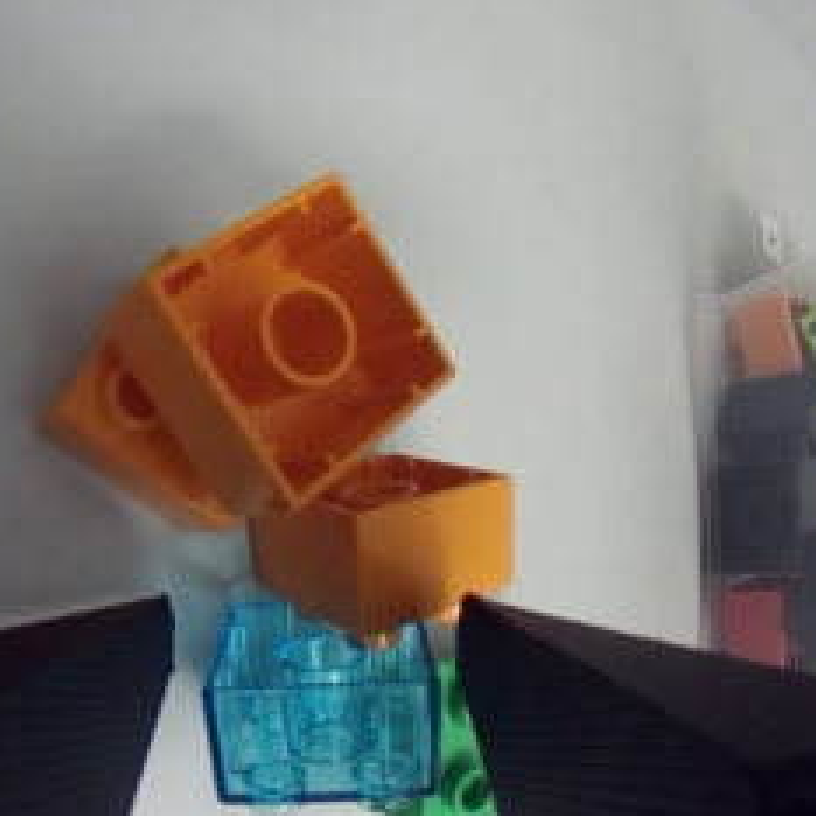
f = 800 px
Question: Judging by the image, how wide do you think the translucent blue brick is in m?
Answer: 0.036

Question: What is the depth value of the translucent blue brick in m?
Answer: 0.114

